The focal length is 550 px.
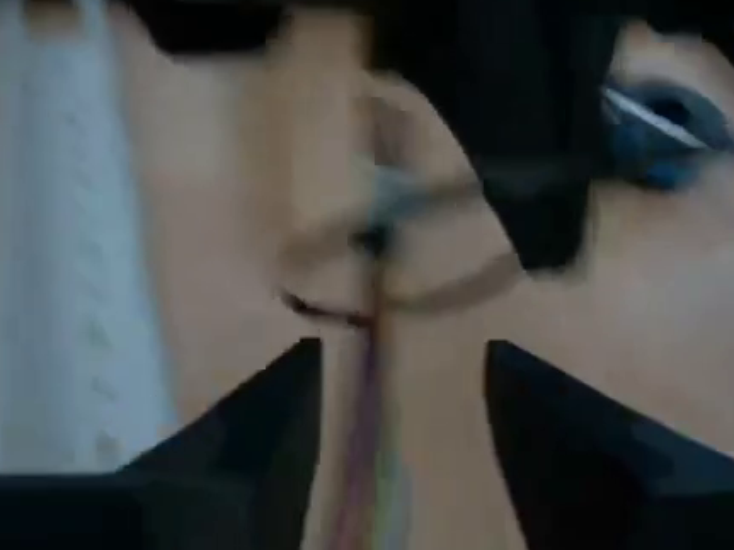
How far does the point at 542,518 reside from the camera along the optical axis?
0.082 meters

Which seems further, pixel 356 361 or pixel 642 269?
pixel 642 269

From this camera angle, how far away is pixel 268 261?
268 mm

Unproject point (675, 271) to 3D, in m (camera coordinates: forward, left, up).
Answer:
(0.299, -0.165, 0.002)

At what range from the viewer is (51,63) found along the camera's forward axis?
343 mm

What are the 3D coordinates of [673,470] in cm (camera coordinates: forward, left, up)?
(6.0, -3.3, -2.1)

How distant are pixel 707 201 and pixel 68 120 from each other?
37.8 centimetres

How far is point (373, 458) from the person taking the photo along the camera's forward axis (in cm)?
21.8

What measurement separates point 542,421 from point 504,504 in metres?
0.153

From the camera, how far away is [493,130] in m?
0.127

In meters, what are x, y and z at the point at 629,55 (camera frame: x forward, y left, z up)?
(0.424, -0.201, 0.169)

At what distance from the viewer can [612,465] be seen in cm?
6.4

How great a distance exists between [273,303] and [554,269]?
0.486 feet

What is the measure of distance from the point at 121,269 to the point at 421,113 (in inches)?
8.18

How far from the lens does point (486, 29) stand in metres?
0.122

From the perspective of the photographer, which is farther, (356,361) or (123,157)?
(123,157)

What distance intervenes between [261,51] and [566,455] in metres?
0.138

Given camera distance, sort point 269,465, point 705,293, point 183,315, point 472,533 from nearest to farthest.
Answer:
point 269,465
point 472,533
point 183,315
point 705,293

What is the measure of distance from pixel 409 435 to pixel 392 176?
15.1cm

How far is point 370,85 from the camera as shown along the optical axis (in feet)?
1.211

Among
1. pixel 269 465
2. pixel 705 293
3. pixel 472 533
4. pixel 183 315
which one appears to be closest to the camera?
pixel 269 465

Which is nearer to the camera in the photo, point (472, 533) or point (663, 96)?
point (472, 533)

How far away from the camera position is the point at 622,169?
0.329 meters
